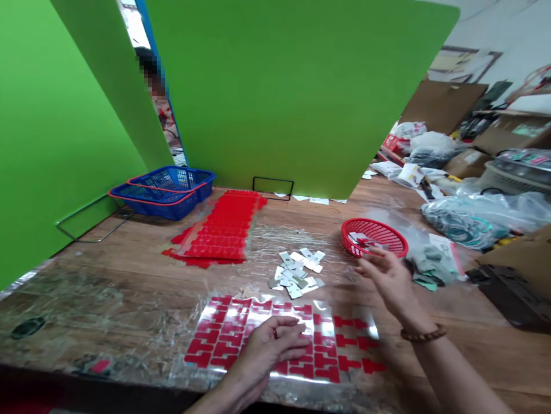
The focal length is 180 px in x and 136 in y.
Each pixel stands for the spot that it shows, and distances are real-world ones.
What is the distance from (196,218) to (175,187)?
0.721 feet

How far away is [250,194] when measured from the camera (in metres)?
0.668

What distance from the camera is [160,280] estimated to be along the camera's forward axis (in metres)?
0.379

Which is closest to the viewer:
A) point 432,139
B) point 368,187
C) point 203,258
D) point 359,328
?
point 359,328

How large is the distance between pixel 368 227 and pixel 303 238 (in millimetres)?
208

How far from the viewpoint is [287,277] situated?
398 millimetres

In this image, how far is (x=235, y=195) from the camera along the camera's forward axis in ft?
2.152

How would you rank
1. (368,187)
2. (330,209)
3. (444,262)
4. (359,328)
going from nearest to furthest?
(359,328), (444,262), (330,209), (368,187)

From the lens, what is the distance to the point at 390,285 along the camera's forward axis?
26.1cm

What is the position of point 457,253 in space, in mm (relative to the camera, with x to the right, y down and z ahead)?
(566, 191, 536)

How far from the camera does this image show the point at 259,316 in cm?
33.1

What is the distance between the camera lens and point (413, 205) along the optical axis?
77.4 cm

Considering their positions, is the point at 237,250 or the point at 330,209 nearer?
the point at 237,250

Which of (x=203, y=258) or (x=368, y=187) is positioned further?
(x=368, y=187)

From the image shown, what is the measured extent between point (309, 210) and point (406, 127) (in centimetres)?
141.0

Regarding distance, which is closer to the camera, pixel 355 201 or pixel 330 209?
pixel 330 209

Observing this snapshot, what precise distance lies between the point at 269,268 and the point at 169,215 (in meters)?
0.330

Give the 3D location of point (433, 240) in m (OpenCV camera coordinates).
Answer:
(0.522, 0.146, 0.570)

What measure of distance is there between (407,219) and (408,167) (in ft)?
1.657

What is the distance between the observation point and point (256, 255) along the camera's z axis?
44.8cm

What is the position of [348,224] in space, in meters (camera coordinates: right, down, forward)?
(0.207, 0.067, 0.506)

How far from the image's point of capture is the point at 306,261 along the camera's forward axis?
440mm

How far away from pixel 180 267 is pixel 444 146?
1554 millimetres
